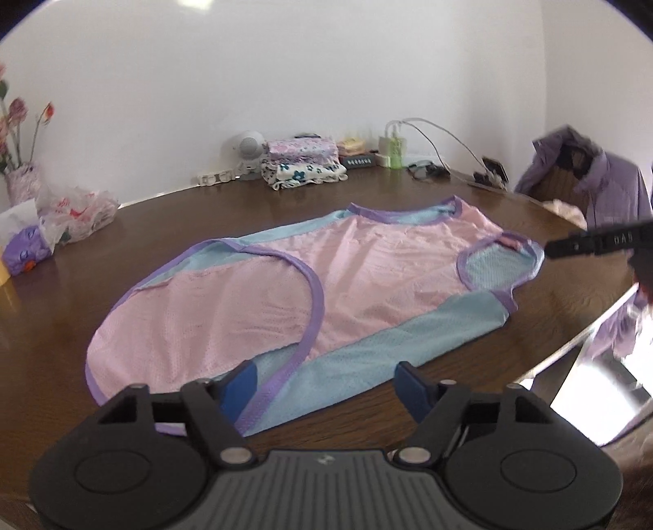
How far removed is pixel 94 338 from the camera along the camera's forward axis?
230 mm

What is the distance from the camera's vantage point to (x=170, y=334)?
24.1 cm

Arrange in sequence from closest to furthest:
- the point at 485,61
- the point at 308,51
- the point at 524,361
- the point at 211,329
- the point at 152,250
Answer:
the point at 524,361 → the point at 211,329 → the point at 152,250 → the point at 308,51 → the point at 485,61

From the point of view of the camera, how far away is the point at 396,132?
721mm

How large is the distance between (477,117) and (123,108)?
1155 mm

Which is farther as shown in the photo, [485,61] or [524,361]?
[485,61]

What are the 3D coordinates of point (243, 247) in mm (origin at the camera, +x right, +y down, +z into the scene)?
(-105, -60, 371)

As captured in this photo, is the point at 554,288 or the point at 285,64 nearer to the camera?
the point at 554,288

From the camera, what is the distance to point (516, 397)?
77mm

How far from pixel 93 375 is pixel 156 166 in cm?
68.8

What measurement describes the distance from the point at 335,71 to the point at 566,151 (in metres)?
0.81

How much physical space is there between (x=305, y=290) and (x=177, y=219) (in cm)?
37.0

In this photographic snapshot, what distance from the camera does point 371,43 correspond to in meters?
0.66

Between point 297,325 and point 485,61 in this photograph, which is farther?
point 485,61

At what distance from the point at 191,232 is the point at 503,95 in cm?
121.5

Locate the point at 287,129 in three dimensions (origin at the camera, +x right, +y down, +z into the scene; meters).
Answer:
(-0.110, -0.458, 0.748)

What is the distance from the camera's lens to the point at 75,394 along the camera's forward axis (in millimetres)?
182

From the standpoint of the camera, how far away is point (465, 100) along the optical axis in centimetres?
83.4

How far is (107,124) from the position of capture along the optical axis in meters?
0.55

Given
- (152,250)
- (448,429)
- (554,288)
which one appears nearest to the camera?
(448,429)

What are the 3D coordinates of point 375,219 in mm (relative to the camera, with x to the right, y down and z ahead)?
(67, -105, 412)

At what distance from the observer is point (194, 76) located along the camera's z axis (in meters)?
0.58

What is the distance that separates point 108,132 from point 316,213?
0.65 metres
